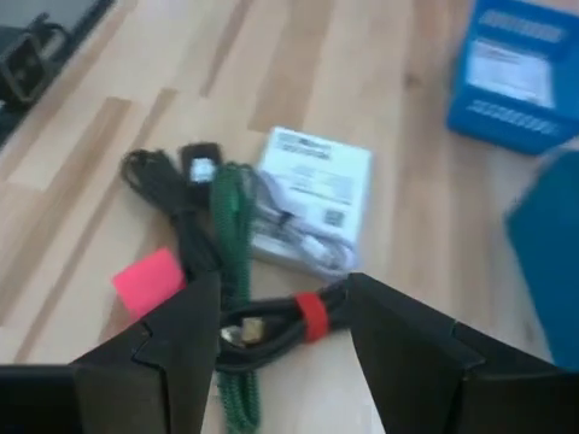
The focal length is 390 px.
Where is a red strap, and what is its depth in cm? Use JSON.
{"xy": [309, 300], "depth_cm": 23.2}
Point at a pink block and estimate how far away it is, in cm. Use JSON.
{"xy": [151, 281], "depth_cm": 23.6}
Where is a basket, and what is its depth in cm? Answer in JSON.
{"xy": [528, 88], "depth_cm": 39.2}
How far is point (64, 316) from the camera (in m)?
0.256
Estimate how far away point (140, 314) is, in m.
0.231
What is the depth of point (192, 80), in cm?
37.5
